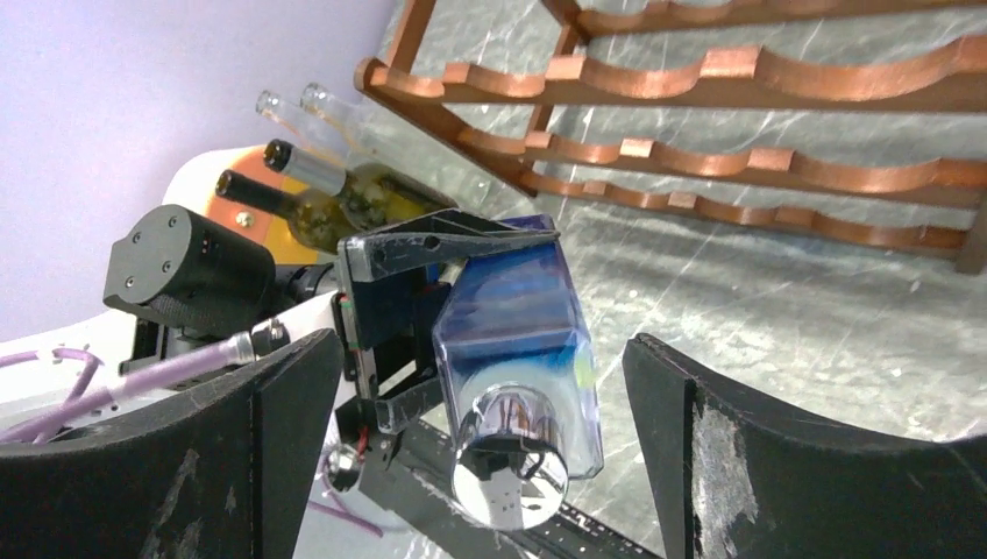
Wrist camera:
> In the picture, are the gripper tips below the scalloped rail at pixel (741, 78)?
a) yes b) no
a) yes
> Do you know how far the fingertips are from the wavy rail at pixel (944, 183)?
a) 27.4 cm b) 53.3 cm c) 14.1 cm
a) 27.4 cm
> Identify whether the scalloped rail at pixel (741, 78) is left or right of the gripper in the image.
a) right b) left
a) right
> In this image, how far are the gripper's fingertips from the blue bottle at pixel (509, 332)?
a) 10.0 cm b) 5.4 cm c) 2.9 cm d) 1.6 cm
b) 5.4 cm
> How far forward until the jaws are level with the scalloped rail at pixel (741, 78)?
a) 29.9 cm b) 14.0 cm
b) 14.0 cm
